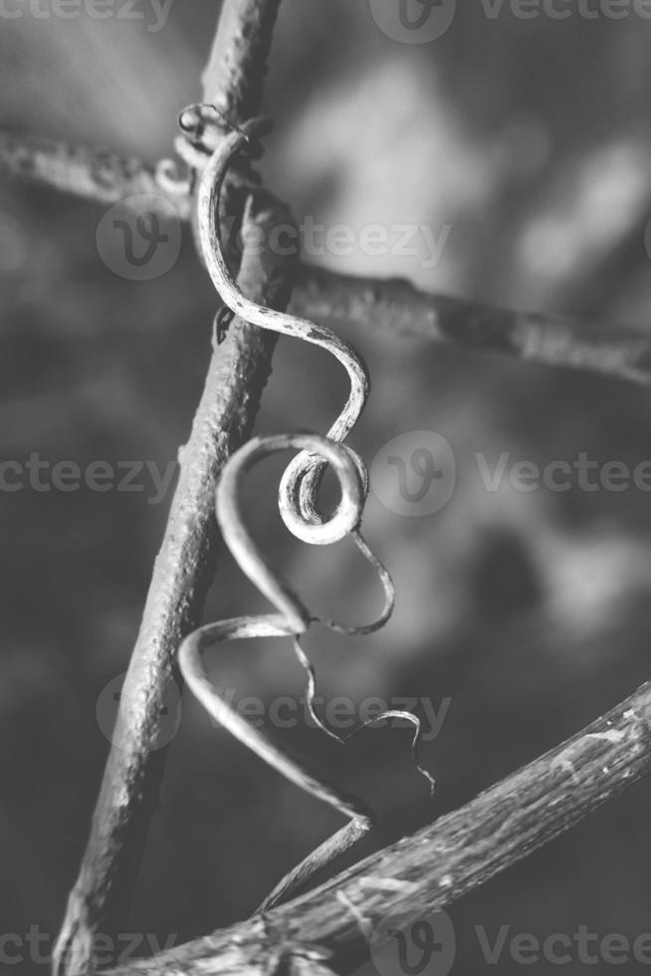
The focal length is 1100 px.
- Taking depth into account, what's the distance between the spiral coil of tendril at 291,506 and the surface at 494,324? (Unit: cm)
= 5.6
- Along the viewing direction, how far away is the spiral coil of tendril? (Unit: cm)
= 10.7
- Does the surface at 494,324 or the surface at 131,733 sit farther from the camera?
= surface at 494,324
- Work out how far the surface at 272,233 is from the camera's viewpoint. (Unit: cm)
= 11.7
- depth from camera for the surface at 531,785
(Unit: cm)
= 10.1
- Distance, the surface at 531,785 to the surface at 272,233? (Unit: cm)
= 6.2
